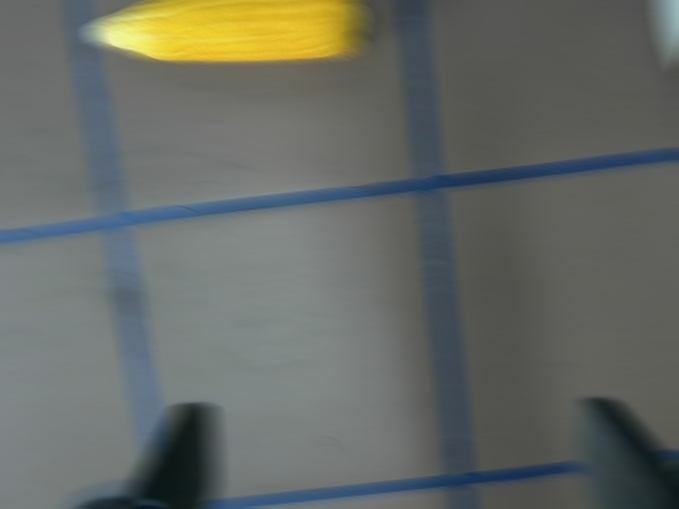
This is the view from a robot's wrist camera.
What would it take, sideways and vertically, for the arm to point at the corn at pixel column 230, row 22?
8.8 cm to the left; 14.7 cm up
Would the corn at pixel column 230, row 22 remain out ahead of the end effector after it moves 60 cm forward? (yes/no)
No
